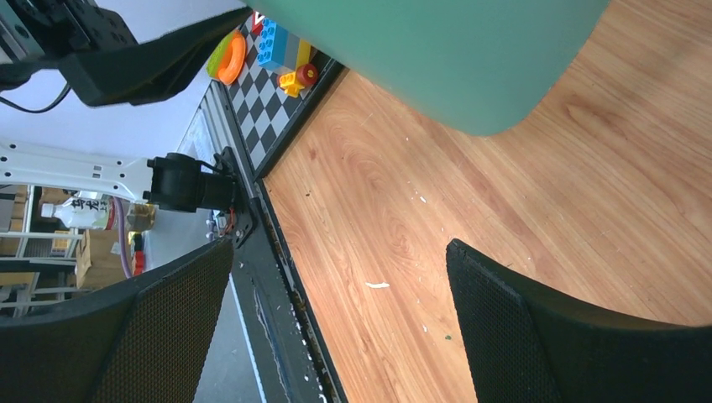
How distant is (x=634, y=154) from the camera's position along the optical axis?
0.810 ft

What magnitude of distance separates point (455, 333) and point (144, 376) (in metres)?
0.285

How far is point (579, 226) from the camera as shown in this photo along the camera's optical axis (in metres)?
0.265

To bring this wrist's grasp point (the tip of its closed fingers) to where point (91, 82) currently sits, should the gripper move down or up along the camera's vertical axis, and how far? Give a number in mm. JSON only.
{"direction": "up", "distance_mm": 72}

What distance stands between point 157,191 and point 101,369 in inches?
20.20

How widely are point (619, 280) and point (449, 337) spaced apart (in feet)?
0.469

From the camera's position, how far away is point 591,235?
25.8 cm

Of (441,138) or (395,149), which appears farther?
(395,149)

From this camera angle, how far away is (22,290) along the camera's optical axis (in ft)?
12.234

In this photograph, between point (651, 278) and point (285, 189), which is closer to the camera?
point (651, 278)

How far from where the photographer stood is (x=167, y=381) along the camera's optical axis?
0.098 meters

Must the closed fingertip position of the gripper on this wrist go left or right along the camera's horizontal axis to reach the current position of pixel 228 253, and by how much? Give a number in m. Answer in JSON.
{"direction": "left", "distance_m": 0.044}

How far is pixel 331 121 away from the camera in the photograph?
48.6 cm

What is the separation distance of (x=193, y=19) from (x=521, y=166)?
0.674 m

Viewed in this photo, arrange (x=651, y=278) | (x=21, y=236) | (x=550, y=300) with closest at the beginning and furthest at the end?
1. (x=550, y=300)
2. (x=651, y=278)
3. (x=21, y=236)

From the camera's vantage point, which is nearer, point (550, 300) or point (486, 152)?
point (550, 300)

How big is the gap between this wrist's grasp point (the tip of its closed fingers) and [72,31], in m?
0.182

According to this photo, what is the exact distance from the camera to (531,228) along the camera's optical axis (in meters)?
0.289

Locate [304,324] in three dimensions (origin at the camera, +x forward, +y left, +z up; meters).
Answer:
(0.474, 0.063, -0.165)

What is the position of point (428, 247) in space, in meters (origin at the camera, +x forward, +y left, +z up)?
(0.354, -0.074, -0.047)

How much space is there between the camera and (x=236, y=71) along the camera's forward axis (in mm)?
662

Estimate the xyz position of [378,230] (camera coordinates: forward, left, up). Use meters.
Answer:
(0.403, -0.028, -0.035)

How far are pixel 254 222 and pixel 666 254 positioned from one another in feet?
1.645

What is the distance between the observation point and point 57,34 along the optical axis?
185 mm

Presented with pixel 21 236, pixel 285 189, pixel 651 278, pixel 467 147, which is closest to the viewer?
pixel 651 278

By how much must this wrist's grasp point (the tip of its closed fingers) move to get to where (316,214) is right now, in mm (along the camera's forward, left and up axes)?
(333, 41, -1)

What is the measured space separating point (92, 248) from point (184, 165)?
3389 mm
